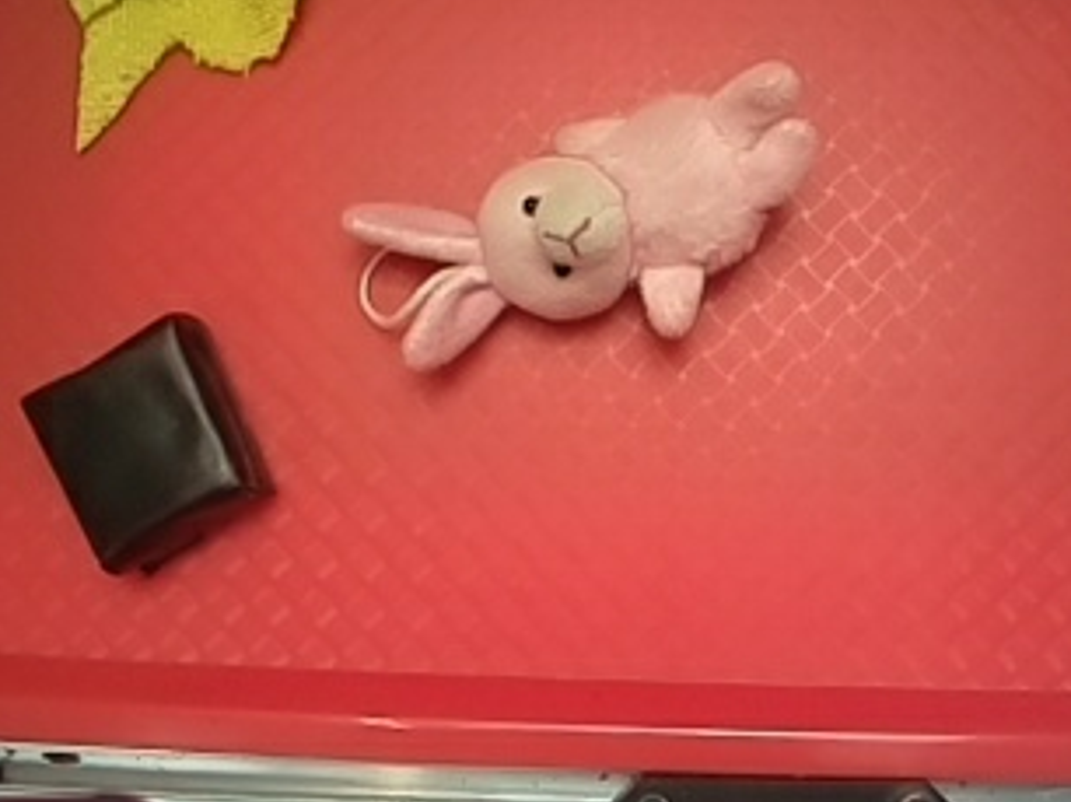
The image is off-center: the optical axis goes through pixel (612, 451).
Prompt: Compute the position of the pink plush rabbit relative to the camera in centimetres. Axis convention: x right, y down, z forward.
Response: -0.5, -4.8, 24.6

